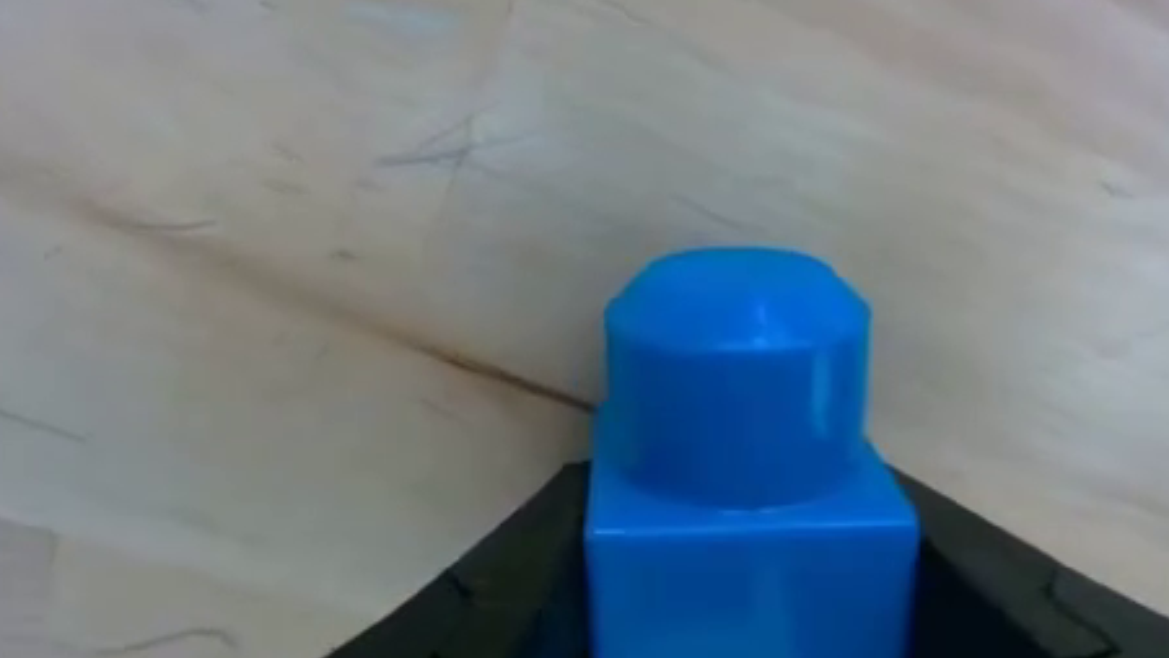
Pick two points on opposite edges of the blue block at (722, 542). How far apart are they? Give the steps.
True size ≈ 3.1 cm
Opposite edges: (587, 542), (916, 542)
Size in the image = 916 - 587 = 329 px
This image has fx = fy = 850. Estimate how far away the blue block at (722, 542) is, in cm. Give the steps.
Distance from the camera = focal length × true size / size in the image = 850 × 3.1 / 329 = 8.0 cm
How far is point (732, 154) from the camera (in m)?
0.095
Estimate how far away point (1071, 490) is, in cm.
11.3
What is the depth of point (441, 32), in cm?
8.8
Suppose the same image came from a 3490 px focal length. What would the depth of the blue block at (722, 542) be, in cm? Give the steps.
Distance from the camera = focal length × true size / size in the image = 3490 × 3.1 / 329 = 32.9 cm
